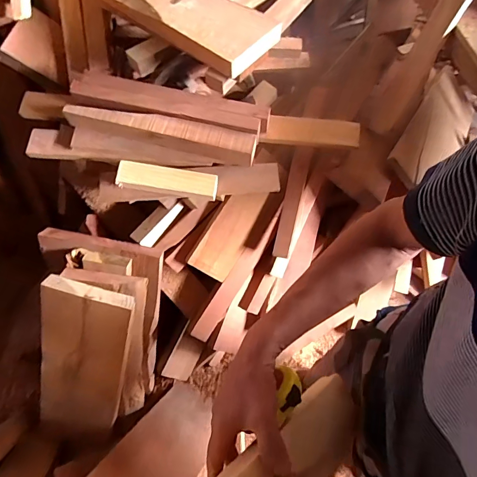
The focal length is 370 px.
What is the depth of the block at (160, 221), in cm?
96.3
